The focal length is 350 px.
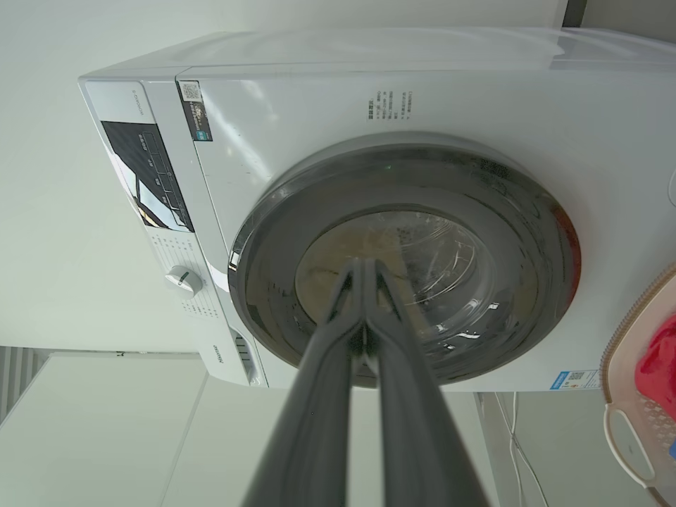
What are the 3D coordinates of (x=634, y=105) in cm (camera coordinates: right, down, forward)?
(32.1, -16.0, 34.5)

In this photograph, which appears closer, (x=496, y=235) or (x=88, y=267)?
(x=496, y=235)

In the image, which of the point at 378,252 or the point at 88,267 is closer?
the point at 378,252

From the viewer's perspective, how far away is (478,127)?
37.3cm

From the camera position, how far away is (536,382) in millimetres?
672

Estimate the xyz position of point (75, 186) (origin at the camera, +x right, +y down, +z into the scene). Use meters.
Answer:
(-0.829, -0.212, 1.126)

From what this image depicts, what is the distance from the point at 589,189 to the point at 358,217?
289mm

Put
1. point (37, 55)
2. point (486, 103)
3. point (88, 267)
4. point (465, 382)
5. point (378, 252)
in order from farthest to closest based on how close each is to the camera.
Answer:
point (88, 267) → point (37, 55) → point (465, 382) → point (378, 252) → point (486, 103)

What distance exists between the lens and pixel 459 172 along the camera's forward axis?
35.3 centimetres

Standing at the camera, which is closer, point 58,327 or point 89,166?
point 89,166

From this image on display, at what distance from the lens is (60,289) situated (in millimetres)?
1423

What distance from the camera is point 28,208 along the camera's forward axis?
3.890ft

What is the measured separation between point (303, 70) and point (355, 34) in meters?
0.347

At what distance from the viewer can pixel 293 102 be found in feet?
1.224

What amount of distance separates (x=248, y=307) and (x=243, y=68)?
31.1 cm

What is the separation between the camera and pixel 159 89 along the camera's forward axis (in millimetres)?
382

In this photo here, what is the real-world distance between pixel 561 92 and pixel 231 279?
0.454 metres

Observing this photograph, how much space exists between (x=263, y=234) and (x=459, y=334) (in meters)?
0.376

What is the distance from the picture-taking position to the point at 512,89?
1.137 ft

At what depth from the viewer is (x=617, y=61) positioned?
0.354m

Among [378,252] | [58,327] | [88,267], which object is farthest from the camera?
[58,327]

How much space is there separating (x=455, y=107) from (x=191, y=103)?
0.287 meters

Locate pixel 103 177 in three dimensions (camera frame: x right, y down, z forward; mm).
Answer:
(-724, -237, 1098)
